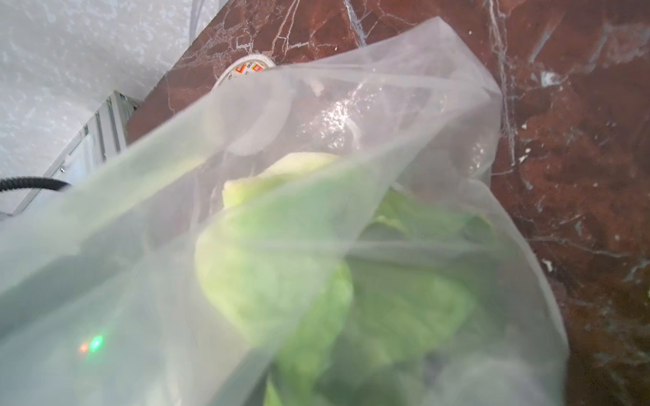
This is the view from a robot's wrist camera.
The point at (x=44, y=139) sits 19 in from the camera.
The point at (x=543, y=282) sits 6 in from the camera.
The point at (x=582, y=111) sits 6 in from the camera.
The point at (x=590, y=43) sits 7 in from the camera.
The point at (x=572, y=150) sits 6 in from the camera.
